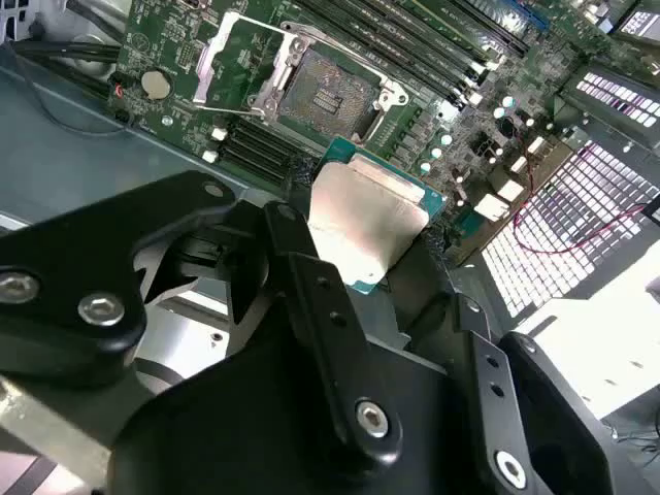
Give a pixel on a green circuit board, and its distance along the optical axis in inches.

(166,42), 11.0 in

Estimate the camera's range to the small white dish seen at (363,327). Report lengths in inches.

No small white dish visible

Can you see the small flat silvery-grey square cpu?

Yes

